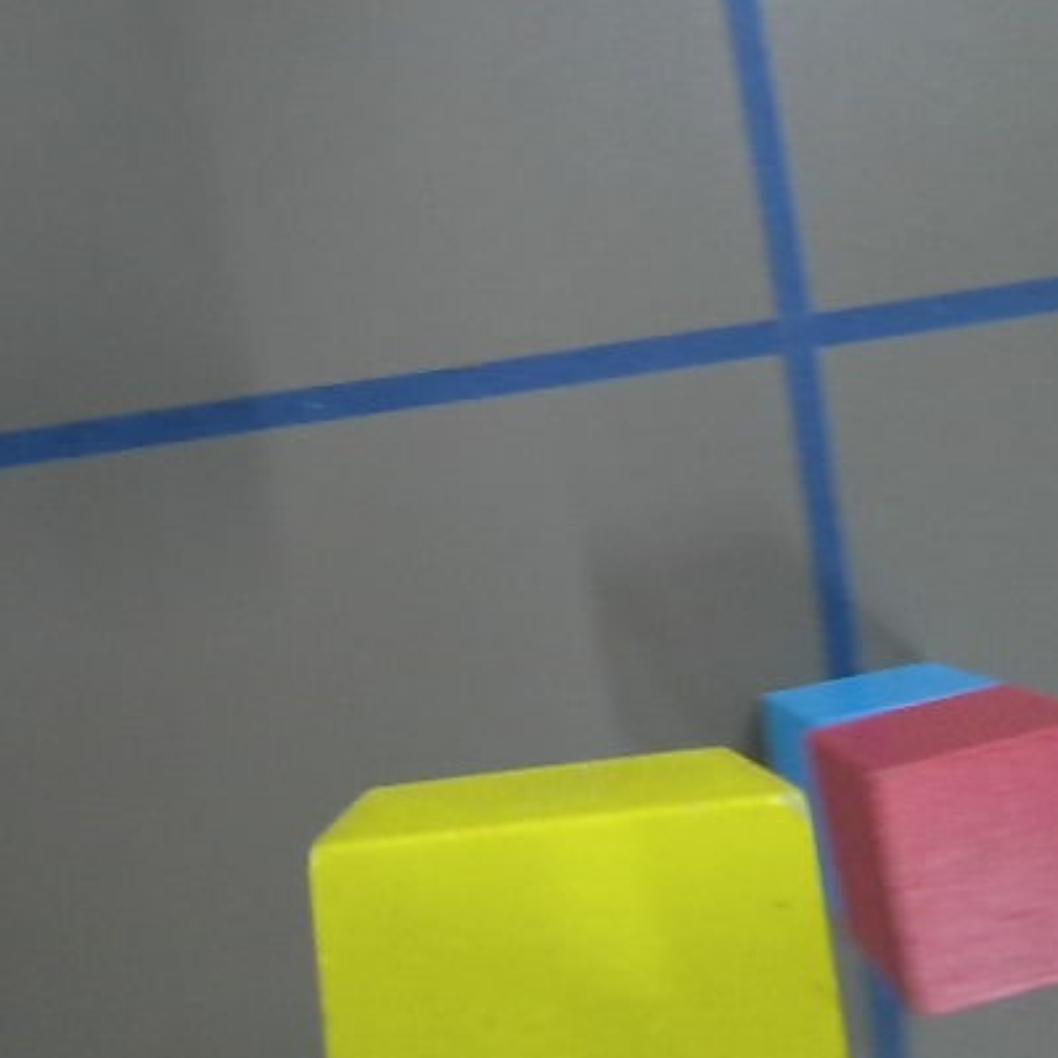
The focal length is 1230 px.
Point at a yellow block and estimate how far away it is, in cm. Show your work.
Location: (588, 927)
Opposite edges: (321, 966), (824, 918)
Size in pixels = √((824 - 321)² + (966 - 918)²) = 505 px
Real size ≈ 5.4 cm
Distance from the camera = focal length × real size / size in pixels = 1230 × 5.4 / 505 = 13.2 cm
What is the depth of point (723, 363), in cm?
34.6
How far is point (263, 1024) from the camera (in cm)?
33.6
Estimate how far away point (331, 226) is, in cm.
34.4
